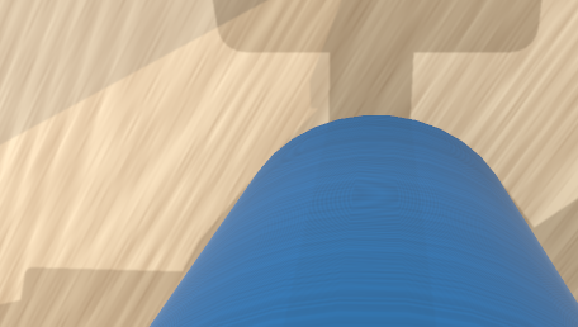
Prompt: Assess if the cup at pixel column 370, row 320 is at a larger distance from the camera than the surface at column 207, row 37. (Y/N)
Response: N.

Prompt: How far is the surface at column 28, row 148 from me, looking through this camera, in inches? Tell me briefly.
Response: The distance between the lens and the surface at column 28, row 148 is 6.9 inches.

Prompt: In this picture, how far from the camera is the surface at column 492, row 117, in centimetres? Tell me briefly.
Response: The range from the camera to the surface at column 492, row 117 is 16.3 centimetres.

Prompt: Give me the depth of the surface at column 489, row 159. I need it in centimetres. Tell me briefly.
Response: In this image, the depth of the surface at column 489, row 159 is roughly 16.6 centimetres.

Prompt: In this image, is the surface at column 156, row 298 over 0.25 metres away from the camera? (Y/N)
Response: N.

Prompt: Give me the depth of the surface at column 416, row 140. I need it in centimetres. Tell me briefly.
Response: Looking through the camera, the surface at column 416, row 140 is about 15.0 centimetres away.

